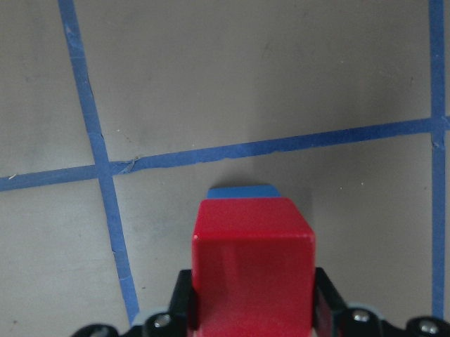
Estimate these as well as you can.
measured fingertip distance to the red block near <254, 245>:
4 centimeters
